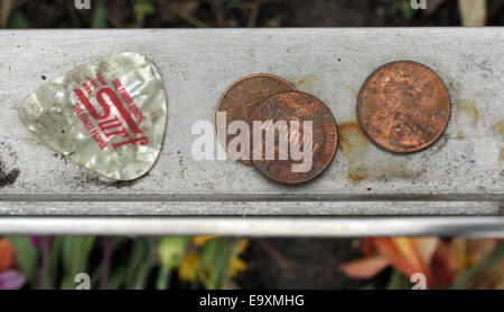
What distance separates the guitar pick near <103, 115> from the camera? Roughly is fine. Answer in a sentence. By my estimate, the guitar pick near <103, 115> is 11 centimeters from the camera.
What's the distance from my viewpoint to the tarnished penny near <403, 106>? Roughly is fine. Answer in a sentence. The range from the camera to the tarnished penny near <403, 106> is 11 centimeters.
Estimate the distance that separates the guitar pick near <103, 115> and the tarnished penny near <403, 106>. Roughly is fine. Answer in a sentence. A straight line from the guitar pick near <103, 115> to the tarnished penny near <403, 106> would be 6 centimeters long.
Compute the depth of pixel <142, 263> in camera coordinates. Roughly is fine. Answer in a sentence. The camera sees pixel <142, 263> at a depth of 13 centimeters.
